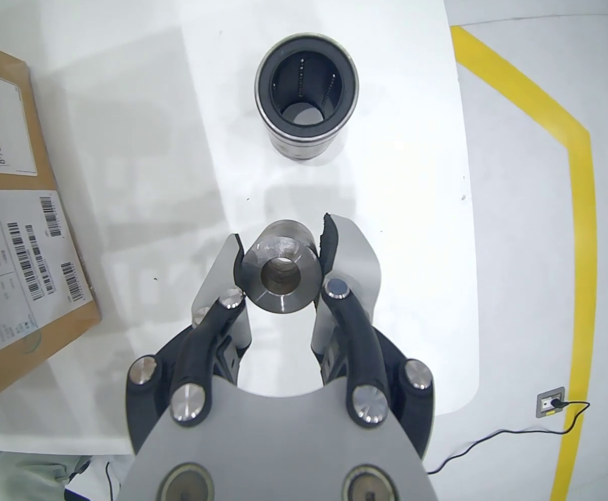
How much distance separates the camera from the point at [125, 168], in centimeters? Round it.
18
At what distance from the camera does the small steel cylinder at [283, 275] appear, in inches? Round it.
4
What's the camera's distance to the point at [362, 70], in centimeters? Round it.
17
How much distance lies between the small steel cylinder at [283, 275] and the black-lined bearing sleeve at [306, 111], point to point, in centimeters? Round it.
14
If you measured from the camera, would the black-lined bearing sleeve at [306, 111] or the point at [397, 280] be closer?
black-lined bearing sleeve at [306, 111]
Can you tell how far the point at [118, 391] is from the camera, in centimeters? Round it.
23
